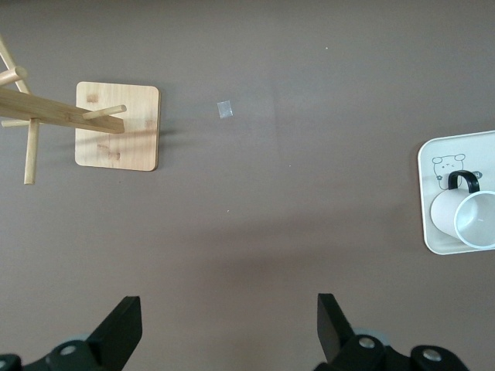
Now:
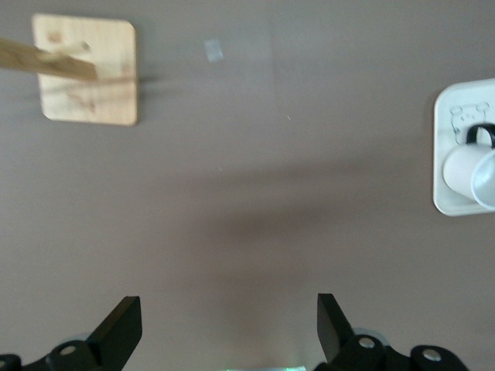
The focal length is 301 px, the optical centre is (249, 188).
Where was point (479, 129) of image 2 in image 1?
[459, 176]
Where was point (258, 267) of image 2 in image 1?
[262, 304]
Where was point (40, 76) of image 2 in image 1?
[77, 129]
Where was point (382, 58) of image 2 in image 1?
[369, 116]
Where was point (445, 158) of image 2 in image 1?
[431, 202]
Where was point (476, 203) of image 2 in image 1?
[463, 243]
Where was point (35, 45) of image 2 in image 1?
[76, 105]
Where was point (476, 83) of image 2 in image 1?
[451, 137]
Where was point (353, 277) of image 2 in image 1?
[354, 315]
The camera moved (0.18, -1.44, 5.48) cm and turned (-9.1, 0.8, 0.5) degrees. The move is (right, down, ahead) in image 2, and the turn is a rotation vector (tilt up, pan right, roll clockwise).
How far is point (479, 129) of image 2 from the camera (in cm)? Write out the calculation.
Match in image 1: (459, 176)
Lens distortion: small
Without the rotation = (459, 176) rotated by (9.1, -0.8, -0.5) degrees = (457, 126)
Shift in x = 457 - 479 = -22 px
Pixels from centre = 457 - 249 = 208 px
Depth = (focal length · move right - pixels from centre · move ahead) / shift = (301 · 0.18 - 208 · 5.48) / (-22) = (54.18 - 1139.84) / (-22) = -1085.66 / (-22) = 49.3 cm
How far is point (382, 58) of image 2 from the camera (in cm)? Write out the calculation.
Match in image 1: (369, 116)
Lens distortion: small
Without the rotation = (369, 116) rotated by (9.1, -0.8, -0.5) degrees = (369, 62)
Shift in x = 369 - 382 = -13 px
Pixels from centre = 369 - 249 = 120 px
Depth = (focal length · move right - pixels from centre · move ahead) / shift = (301 · 0.18 - 120 · 5.48) / (-13) = (54.18 - 657.6) / (-13) = -603.42 / (-13) = 46.4 cm
